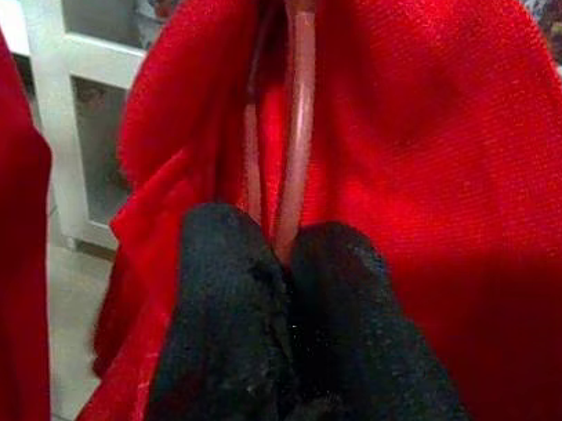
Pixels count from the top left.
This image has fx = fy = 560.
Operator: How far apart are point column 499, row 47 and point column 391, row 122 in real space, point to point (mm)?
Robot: 25 millimetres
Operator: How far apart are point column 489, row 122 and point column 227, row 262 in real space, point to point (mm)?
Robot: 56 millimetres
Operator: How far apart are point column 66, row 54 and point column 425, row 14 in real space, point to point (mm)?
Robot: 748 millimetres
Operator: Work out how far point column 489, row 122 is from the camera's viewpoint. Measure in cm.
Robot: 10.1 centimetres
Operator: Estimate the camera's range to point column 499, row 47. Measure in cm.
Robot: 9.5 centimetres
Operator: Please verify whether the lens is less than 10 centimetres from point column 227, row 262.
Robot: yep
